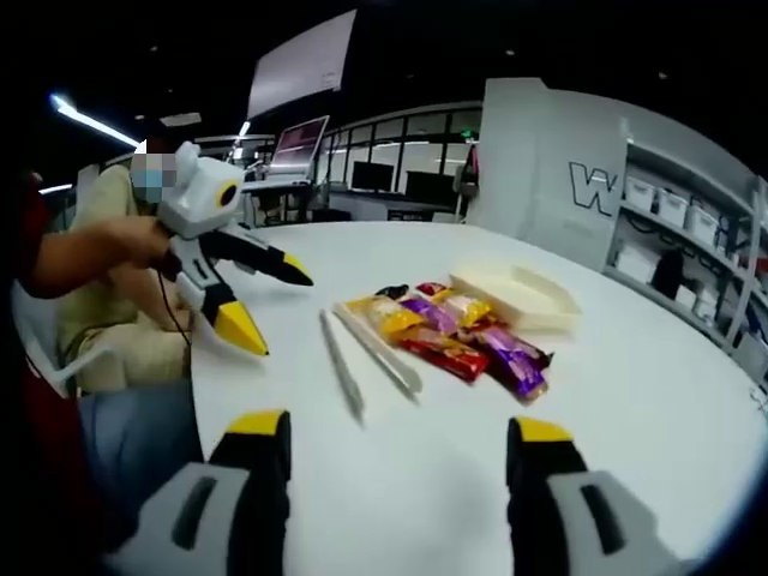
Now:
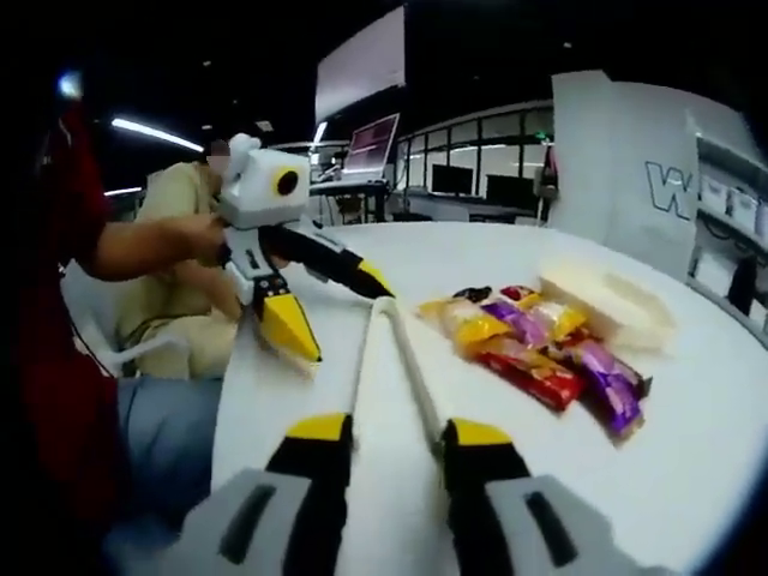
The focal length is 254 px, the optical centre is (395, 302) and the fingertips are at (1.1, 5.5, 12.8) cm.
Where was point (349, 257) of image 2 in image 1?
[274, 252]
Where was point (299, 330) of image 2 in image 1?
[248, 330]
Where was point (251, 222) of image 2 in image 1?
[196, 231]
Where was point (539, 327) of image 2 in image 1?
[450, 316]
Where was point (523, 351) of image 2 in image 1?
[437, 336]
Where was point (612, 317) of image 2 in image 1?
[516, 307]
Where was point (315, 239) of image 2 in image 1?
[245, 240]
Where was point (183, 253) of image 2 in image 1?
[118, 259]
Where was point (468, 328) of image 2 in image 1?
[390, 320]
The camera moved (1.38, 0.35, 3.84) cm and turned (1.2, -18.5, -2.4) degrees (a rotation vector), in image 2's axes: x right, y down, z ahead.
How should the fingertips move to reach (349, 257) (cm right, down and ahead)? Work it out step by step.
Match in image 1: (274, 252)
Lens distortion: too large to triangulate
Depth ≈ 23.2 cm
Right of the camera ≈ -4.3 cm
Down from the camera ≈ -4.3 cm
Offset = (right, down, depth) - fingertips = (-4.3, -4.3, 23.2) - (1.1, 5.5, 12.8) = (-5.4, -9.8, 10.4) cm
Would closing now pinch that exact spot? no
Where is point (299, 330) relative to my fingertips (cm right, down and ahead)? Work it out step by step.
Match in image 1: (248, 330)
Lens distortion: too large to triangulate
Depth ≈ 14.1 cm
Right of the camera ≈ -5.7 cm
Down from the camera ≈ 1.6 cm
Offset = (right, down, depth) - fingertips = (-5.7, 1.6, 14.1) - (1.1, 5.5, 12.8) = (-6.8, -3.9, 1.3) cm
Would closing now pinch that exact spot? no
